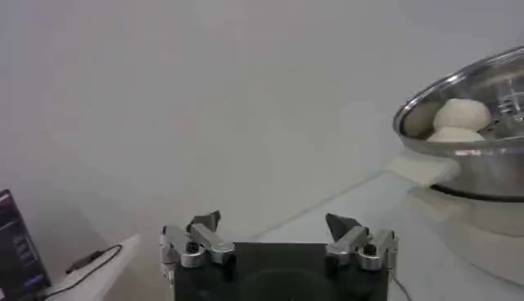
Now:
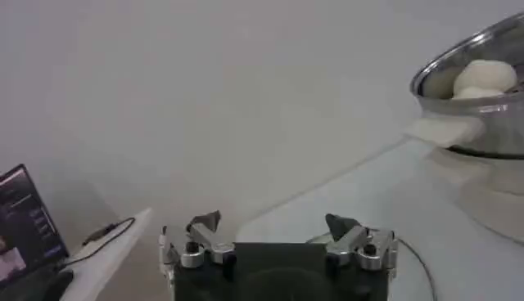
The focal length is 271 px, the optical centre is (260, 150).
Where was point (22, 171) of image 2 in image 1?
[7, 196]
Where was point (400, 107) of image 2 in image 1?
[387, 136]
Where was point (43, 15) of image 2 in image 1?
[40, 43]
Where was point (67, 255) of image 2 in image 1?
[49, 285]
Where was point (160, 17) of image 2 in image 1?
[155, 47]
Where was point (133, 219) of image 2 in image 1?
[120, 247]
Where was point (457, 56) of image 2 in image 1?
[435, 94]
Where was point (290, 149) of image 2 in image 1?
[280, 175]
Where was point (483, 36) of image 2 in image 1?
[457, 77]
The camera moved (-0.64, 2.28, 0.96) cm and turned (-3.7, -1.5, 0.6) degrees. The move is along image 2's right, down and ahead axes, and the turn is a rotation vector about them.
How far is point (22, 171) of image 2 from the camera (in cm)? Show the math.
Match in image 1: (7, 196)
Lens distortion: small
Corrected for the turn = (7, 196) rotated by (3.7, 1.5, -0.6) degrees = (23, 180)
Shift in y = 180 - 171 = 9 px, too small to triangulate
Depth by eye ≈ 64.4 cm
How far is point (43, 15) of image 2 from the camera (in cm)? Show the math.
Match in image 1: (40, 43)
Lens distortion: small
Corrected for the turn = (40, 43) rotated by (3.7, 1.5, -0.6) degrees = (45, 27)
Shift in y = 27 - 15 = 12 px
Pixels from centre = 27 - 150 = -123 px
Depth = (focal length * move down - pixels from centre * move ahead) / shift = (271 * 2.28 - (-123) * 0.96) / 12 = (617.88 - (-118.08)) / 12 = 735.96 / 12 = 61.3 cm
